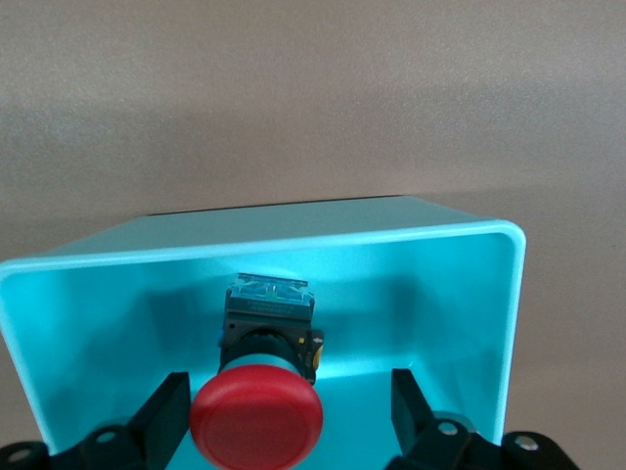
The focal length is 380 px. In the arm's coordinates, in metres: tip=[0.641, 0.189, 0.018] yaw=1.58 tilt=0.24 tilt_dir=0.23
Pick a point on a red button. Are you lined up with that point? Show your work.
Red button: pixel (255, 420)
Spot straight below the gripper: (292, 346)
Gap right in the image ≈ -0.009 m
Gap up in the image ≈ 0.030 m, ignoring height (the point only appears below the landing spot because of the viewpoint)
Image right, in the arm's axes = (cos(yaw), sin(yaw)) = (cos(1.58), sin(1.58)) = (-0.009, 1.000)
Image up, in the arm's axes = (-sin(yaw), cos(yaw)) = (-1.000, -0.009)
Move = gap right × image right + gap up × image up = -0.009 × (-0.009, 1.000) + 0.030 × (-1.000, -0.009) = (-0.030, -0.009) m
Target = tip + move = (0.641, 0.189) + (-0.030, -0.009) = (0.611, 0.180) m
Distance to move = √((-0.030)² + (-0.009)²) = 0.031 m
Lined up (within 0.02 m)? 0.031 ≥ 0.02, so no
